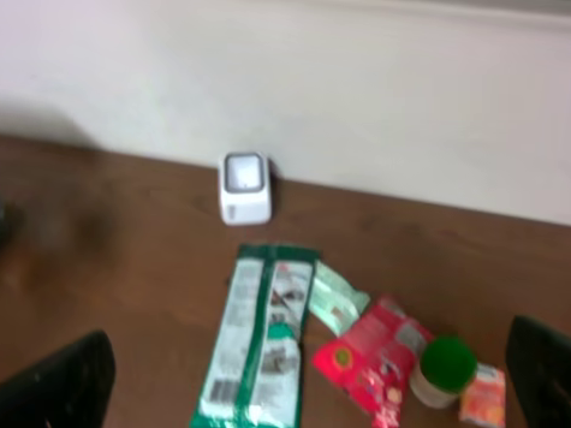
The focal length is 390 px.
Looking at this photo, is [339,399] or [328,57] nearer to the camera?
[339,399]

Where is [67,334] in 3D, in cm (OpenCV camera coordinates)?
(-32.5, 18.1, 59.4)

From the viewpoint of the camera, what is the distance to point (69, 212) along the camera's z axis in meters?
0.76

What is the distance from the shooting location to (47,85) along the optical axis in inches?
31.28

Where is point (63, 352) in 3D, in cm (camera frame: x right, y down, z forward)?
(-4.6, 2.9, 8.2)

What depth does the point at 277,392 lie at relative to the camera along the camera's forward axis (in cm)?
51.4

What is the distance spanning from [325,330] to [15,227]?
0.60 m

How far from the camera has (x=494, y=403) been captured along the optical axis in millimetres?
498

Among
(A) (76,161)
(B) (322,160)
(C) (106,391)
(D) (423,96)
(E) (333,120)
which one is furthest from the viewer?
(A) (76,161)

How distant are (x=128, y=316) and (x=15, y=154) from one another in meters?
0.53

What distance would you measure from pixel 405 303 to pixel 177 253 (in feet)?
1.31

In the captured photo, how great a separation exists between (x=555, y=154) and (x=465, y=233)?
0.657 feet

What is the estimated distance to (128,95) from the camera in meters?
0.76

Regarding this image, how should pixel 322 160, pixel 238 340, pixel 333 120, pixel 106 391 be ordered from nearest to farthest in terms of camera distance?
pixel 106 391, pixel 238 340, pixel 333 120, pixel 322 160

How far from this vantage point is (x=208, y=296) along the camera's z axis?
636 mm

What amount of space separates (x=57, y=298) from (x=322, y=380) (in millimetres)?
438

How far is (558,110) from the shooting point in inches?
22.76

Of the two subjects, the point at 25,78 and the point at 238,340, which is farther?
the point at 25,78

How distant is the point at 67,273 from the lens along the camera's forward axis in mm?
666

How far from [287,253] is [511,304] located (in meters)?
0.38

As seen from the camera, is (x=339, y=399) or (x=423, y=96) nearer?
(x=339, y=399)

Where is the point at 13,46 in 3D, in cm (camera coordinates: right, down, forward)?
(-50.7, -31.4, 74.1)

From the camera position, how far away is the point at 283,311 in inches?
22.85
